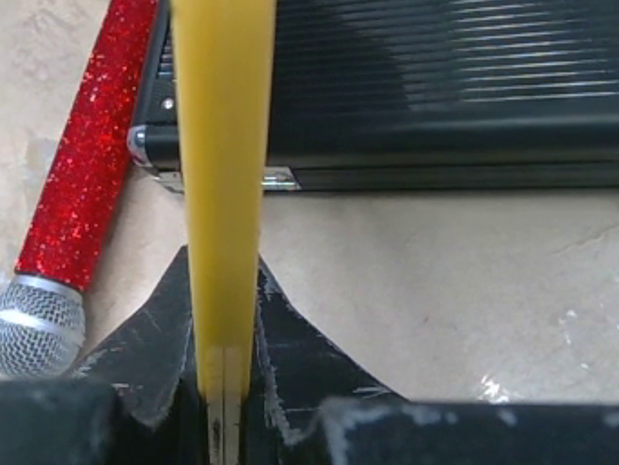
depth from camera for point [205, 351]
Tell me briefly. Its depth is about 8.8 centimetres.
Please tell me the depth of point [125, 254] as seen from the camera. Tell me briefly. The depth is 37.7 centimetres.
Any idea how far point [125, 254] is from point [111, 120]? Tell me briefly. Just about 7.2 centimetres.
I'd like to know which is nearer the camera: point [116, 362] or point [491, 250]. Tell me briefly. Point [116, 362] is nearer the lens.
